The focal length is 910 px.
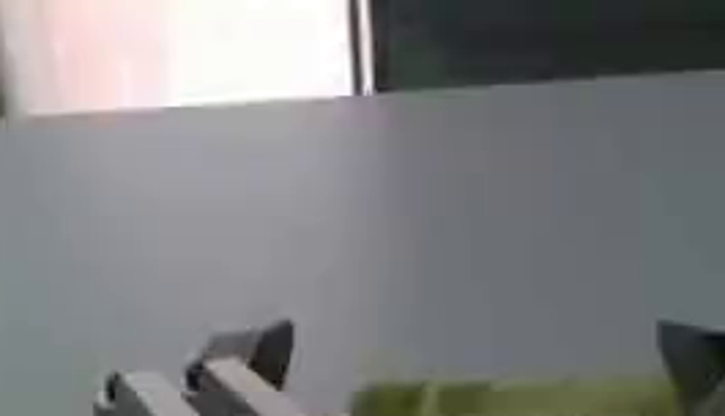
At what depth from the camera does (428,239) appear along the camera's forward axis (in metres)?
0.38

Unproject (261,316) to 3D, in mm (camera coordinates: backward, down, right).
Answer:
(-341, 39, -37)

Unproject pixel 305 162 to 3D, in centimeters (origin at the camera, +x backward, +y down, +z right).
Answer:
(-44.9, -2.3, -2.8)

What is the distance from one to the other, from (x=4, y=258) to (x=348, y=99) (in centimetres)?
20.8

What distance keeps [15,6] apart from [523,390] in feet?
5.16

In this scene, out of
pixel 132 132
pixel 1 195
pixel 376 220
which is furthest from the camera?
pixel 132 132

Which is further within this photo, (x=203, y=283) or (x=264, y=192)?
(x=264, y=192)

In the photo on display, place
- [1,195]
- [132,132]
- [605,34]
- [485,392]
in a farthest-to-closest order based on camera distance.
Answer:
[605,34]
[132,132]
[1,195]
[485,392]

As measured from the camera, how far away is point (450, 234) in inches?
15.07

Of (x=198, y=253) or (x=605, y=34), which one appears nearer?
(x=198, y=253)

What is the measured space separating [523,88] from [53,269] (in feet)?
0.92

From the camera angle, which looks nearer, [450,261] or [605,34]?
[450,261]

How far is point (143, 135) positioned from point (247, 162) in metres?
0.07

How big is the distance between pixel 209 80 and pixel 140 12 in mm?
175

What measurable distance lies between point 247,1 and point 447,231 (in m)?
1.33

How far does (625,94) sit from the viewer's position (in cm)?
50.5

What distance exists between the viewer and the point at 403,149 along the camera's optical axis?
0.46 m

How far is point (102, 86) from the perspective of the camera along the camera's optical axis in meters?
1.72

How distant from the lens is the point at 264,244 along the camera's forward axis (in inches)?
15.11

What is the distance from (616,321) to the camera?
32.3 centimetres

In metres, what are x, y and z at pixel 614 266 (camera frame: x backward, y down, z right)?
(-0.352, 0.023, 0.099)

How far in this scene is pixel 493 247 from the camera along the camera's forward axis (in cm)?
37.0

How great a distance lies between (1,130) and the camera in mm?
506
